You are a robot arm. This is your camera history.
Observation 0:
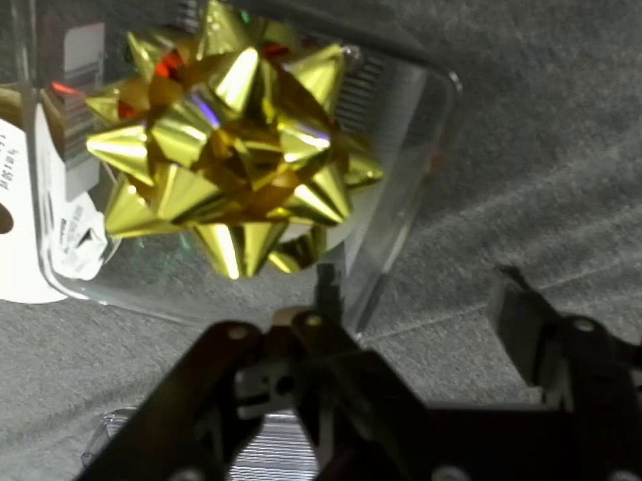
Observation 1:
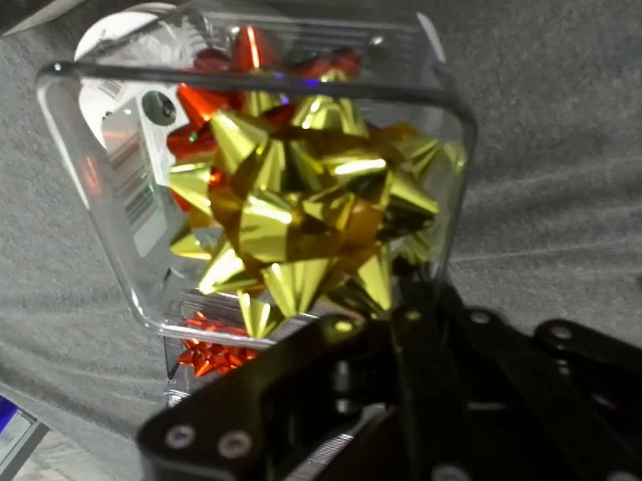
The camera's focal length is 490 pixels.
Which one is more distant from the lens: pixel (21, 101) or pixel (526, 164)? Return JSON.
{"result": "pixel (21, 101)"}

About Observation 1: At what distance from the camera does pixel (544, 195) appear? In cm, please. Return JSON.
{"result_cm": 27.5}

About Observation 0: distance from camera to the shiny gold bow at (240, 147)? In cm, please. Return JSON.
{"result_cm": 12.1}

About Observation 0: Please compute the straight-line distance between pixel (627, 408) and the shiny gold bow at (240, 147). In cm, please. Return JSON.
{"result_cm": 9.8}

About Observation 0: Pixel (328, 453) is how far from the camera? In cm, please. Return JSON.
{"result_cm": 10.5}

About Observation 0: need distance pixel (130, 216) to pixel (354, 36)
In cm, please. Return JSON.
{"result_cm": 10.0}

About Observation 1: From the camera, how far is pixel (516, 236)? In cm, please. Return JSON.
{"result_cm": 29.6}

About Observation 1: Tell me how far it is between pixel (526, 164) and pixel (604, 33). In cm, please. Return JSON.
{"result_cm": 7.2}

